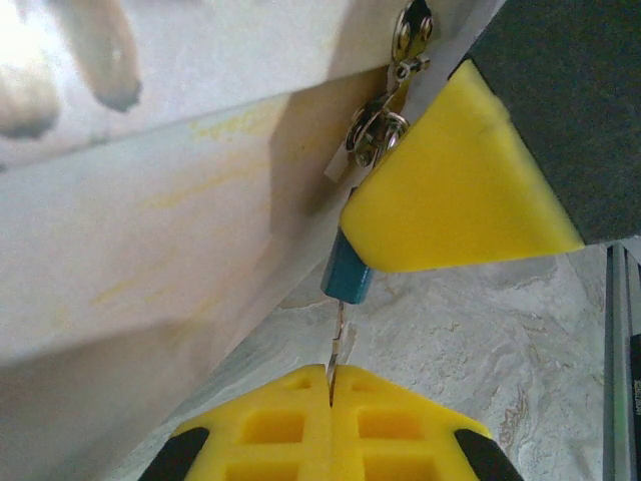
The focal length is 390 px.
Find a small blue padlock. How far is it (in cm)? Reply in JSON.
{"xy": [346, 282], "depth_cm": 8.5}
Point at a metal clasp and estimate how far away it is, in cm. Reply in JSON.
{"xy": [380, 125], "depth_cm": 8.8}
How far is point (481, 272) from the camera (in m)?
0.317
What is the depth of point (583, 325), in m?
0.371
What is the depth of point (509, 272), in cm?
34.4
